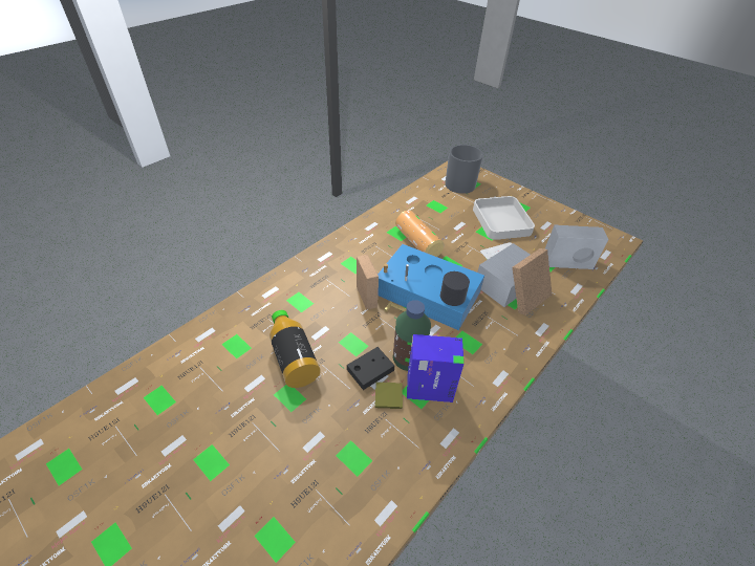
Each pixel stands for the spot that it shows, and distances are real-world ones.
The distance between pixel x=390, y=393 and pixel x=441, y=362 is 13.4 centimeters.
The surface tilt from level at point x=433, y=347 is 0 deg.
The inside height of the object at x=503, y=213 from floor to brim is 2.1 centimeters.
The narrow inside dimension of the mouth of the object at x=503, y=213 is 10.9 centimeters.
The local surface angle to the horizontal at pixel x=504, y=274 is 1 deg.
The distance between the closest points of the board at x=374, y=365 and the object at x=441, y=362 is 2.5 centimeters.
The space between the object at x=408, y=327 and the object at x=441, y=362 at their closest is 0.7 centimeters.
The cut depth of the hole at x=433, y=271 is 0.7 centimeters.
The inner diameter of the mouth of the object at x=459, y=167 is 8.0 centimeters.
